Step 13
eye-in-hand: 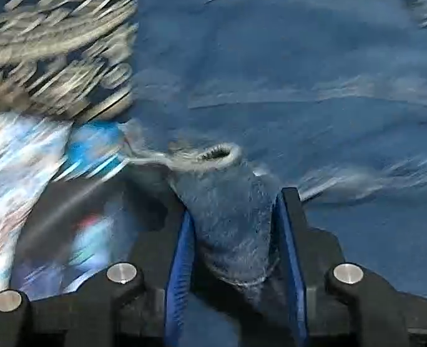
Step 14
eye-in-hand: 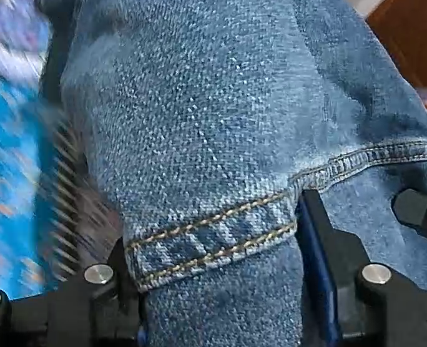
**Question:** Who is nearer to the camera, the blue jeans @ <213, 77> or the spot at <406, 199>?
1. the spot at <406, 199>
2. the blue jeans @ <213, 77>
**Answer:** 2. the blue jeans @ <213, 77>

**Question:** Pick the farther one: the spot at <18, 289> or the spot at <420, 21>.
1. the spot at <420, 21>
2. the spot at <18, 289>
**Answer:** 1. the spot at <420, 21>

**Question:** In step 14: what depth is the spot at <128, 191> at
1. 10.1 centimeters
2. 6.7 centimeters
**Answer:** 1. 10.1 centimeters

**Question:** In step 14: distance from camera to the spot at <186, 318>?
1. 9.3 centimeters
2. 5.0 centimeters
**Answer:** 1. 9.3 centimeters

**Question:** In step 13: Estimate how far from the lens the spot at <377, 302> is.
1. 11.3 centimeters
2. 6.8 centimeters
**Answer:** 2. 6.8 centimeters

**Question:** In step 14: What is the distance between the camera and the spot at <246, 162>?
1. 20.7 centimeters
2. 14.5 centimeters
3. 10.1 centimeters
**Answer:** 3. 10.1 centimeters

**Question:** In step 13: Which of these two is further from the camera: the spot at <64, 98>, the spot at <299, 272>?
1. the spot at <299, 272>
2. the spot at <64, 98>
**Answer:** 2. the spot at <64, 98>

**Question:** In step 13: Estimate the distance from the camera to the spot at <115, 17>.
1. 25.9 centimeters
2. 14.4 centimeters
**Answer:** 1. 25.9 centimeters

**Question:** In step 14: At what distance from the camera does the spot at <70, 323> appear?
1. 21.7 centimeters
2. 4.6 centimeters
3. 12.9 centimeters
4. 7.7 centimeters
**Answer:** 4. 7.7 centimeters

